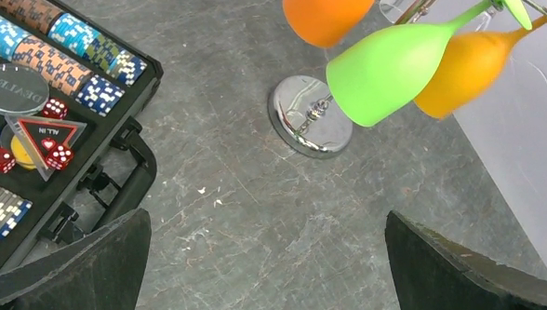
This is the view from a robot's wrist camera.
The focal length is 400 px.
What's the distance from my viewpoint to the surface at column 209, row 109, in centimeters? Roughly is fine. Around 56 cm.
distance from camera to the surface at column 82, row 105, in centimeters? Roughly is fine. Estimated at 42 cm.
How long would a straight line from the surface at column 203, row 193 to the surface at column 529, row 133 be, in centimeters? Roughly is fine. Looks like 65 cm.
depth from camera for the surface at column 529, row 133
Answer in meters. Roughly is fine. Roughly 0.77 m from the viewpoint.
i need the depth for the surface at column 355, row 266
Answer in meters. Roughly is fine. Looks like 0.55 m.
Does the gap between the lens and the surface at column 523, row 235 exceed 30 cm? yes
